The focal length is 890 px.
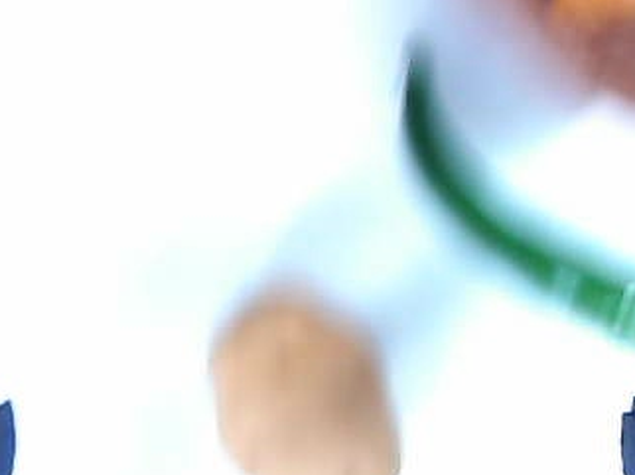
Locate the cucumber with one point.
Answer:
(525, 239)

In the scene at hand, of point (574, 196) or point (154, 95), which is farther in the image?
point (154, 95)

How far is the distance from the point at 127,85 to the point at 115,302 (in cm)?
9.3

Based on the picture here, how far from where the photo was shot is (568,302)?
324 millimetres

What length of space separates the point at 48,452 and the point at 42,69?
163 millimetres

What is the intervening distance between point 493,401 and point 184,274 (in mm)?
135

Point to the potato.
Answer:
(308, 401)

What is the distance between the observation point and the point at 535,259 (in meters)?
0.332

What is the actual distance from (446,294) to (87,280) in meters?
0.149

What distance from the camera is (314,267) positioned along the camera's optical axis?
0.362 metres

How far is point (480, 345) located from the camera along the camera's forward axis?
0.350 m

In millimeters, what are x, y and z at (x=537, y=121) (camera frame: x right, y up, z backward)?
(86, 46, -352)

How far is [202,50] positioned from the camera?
0.382 metres

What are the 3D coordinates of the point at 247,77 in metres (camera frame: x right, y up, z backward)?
(-0.029, 0.067, -0.377)

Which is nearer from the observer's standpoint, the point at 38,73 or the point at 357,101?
the point at 357,101

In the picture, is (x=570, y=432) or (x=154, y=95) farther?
(x=154, y=95)

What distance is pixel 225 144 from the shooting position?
375 millimetres

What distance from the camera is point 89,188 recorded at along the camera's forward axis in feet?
1.250

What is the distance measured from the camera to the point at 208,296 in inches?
14.45
